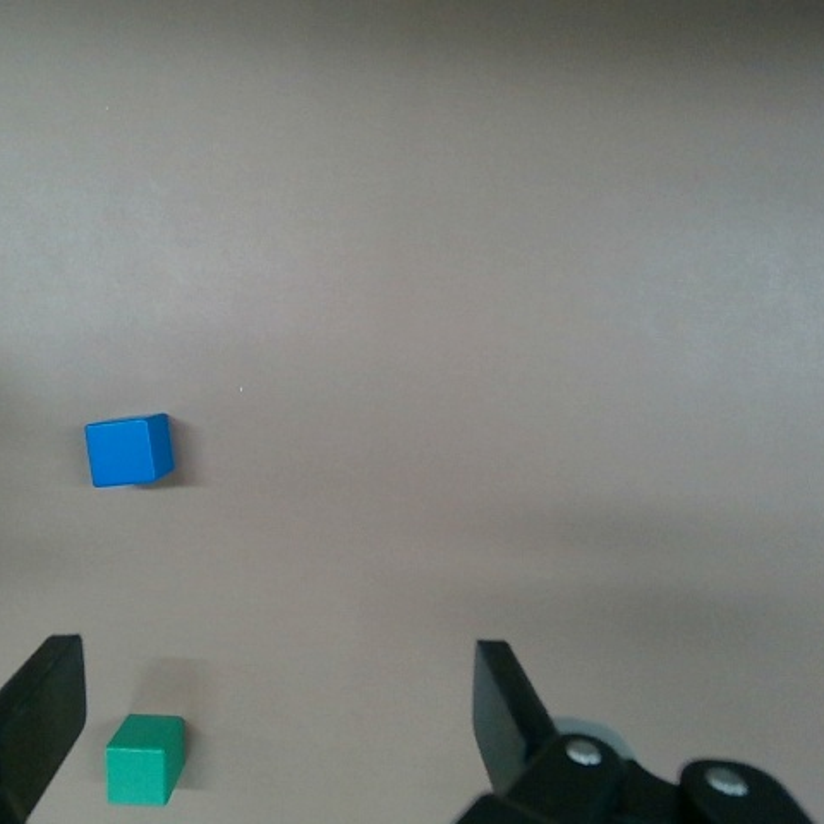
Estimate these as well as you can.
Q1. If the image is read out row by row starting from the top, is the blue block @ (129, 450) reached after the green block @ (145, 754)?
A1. No.

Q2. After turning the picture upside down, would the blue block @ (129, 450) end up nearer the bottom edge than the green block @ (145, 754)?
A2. Yes.

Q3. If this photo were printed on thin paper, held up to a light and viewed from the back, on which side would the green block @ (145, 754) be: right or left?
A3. Right.

